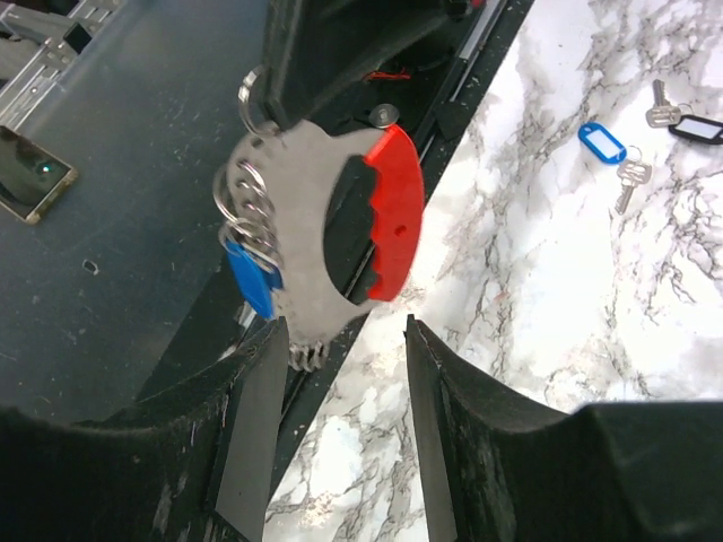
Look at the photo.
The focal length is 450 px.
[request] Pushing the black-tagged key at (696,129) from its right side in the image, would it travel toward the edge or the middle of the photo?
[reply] The middle.
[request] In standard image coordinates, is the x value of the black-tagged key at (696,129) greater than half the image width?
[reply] Yes.
